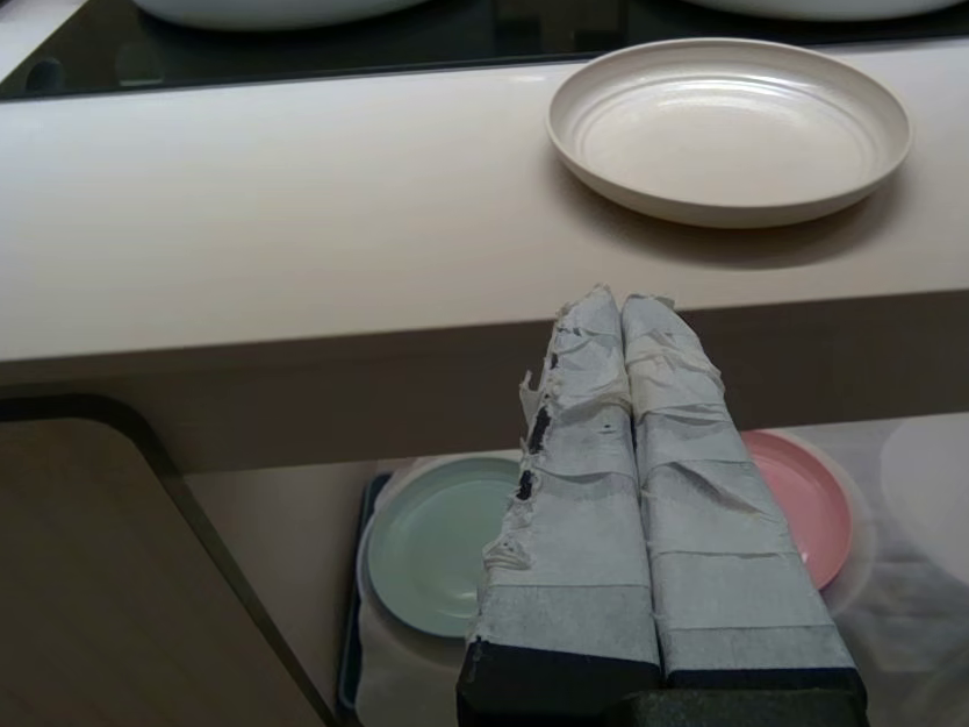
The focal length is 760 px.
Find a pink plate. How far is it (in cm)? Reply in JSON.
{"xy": [811, 497], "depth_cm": 73.7}
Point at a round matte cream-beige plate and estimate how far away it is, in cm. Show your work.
Pixel: (727, 133)
Edge pixels: (550, 133), (911, 133)
Apparent span = 911 − 550 = 361 px
Physical span ≈ 19.5 cm
Distance from the camera = focal length × physical span ÷ apparent span = 760 × 19.5 ÷ 361 = 41.1 cm
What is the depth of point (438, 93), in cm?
50.4
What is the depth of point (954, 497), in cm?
75.1
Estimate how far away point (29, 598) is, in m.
0.46
